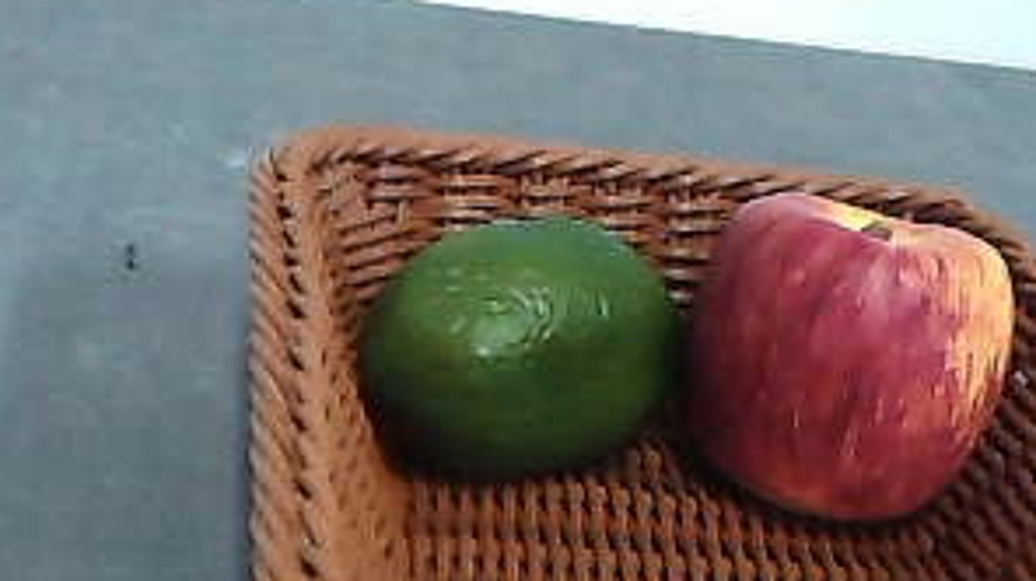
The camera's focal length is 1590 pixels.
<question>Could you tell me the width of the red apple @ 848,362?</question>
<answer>~0.066 m</answer>
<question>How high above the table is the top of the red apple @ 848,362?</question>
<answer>~0.081 m</answer>
